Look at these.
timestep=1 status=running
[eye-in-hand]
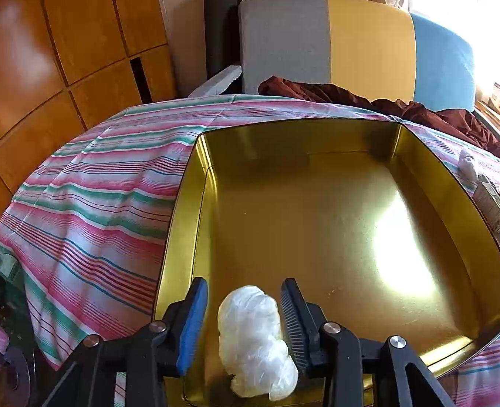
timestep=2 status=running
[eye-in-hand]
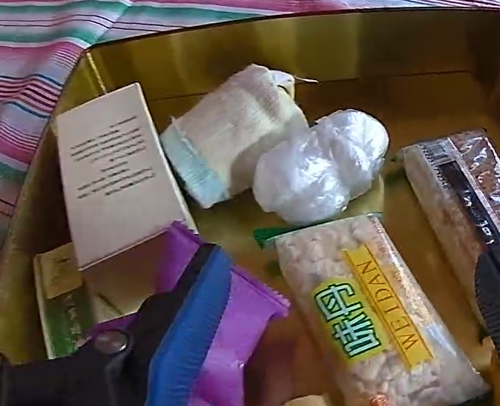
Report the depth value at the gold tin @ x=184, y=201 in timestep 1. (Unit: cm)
19.4 cm
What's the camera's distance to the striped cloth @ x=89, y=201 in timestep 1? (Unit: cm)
28.4 cm
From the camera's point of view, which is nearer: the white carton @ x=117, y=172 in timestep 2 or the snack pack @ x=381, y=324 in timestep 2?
The snack pack
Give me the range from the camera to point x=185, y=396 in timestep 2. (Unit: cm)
8.8 cm
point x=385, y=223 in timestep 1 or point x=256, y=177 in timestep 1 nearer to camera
Point x=385, y=223 in timestep 1
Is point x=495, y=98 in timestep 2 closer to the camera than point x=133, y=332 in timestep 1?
No
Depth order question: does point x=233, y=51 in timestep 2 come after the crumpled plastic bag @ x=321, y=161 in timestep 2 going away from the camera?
Yes
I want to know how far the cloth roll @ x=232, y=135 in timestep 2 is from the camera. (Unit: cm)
21.6 cm
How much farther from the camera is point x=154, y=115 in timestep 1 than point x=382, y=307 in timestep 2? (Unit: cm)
32.0 cm
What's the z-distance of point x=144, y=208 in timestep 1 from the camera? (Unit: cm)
25.6 cm
